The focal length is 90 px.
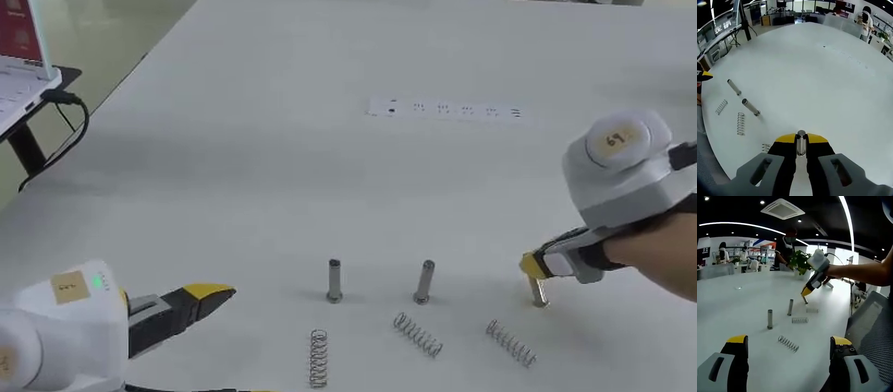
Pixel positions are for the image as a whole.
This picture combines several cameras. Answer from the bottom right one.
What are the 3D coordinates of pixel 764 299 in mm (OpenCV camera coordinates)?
(-139, 23, 385)

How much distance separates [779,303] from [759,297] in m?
0.107

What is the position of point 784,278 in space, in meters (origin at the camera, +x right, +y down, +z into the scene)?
(-0.109, -0.162, 0.900)

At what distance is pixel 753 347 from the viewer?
5.81 inches

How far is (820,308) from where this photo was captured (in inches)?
15.03

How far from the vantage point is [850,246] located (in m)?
3.554

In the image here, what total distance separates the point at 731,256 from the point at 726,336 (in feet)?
14.058

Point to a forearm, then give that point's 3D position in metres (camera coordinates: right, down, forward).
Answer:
(858, 271), at (0.238, -0.087, 0.252)

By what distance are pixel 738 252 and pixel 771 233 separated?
200.7 cm

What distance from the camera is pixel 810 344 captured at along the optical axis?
18.6 centimetres

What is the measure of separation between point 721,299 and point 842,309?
60.3 cm

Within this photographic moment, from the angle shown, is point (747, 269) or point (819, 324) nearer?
point (819, 324)

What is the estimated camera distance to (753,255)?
3758 mm

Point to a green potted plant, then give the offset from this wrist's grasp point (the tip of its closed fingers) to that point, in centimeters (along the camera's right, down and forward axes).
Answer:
(799, 261), offset (4.6, -38.7, 71.9)

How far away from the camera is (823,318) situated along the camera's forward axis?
0.304 metres

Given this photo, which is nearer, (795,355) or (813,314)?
(795,355)

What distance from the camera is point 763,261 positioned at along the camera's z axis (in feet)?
12.110

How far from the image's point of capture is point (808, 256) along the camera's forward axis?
0.803 m

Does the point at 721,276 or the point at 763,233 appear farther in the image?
the point at 763,233
